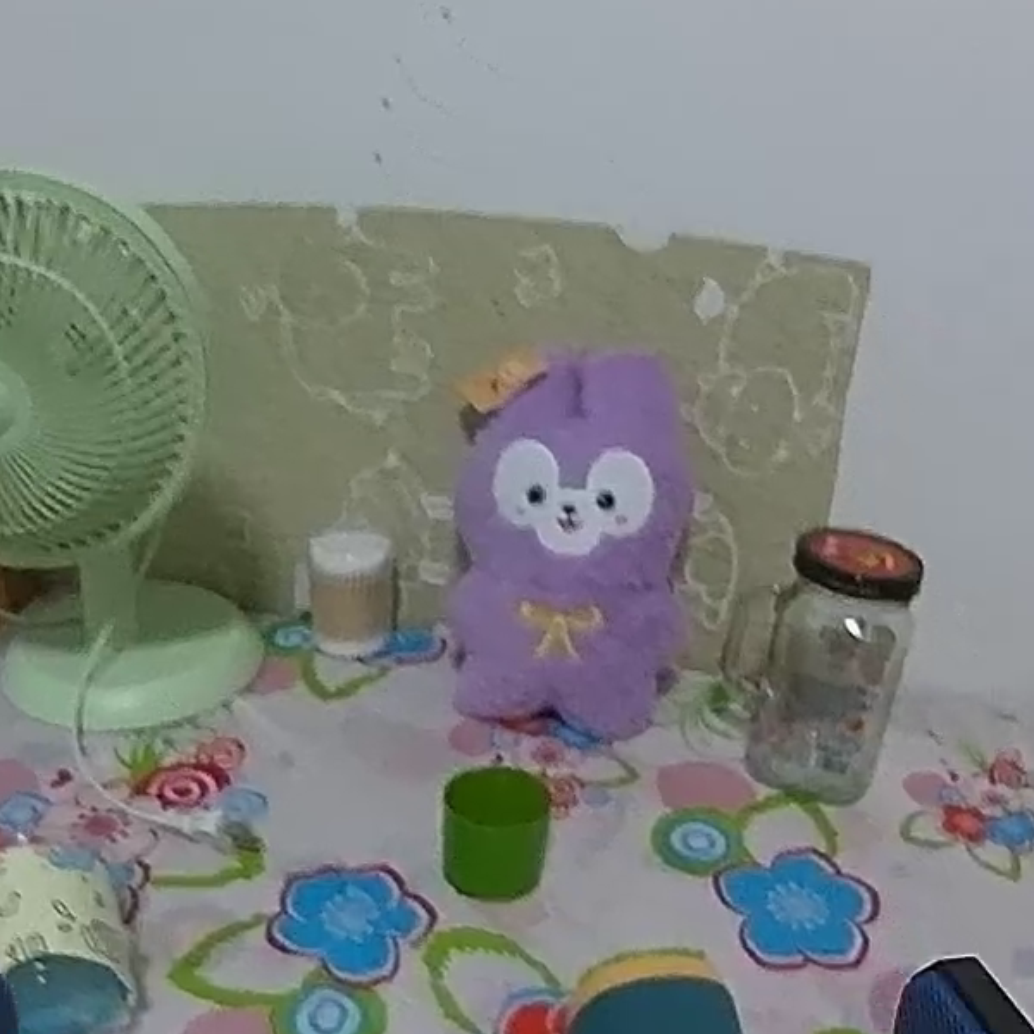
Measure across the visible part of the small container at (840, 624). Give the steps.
Real size ≈ 14.9 cm
Opposite edges: (782, 788), (848, 529)
Size in the image = √((848 − 782)² + (788 − 529)²) = 267 px
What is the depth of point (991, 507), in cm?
62.6
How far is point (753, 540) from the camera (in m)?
0.67
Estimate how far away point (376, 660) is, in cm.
69.9
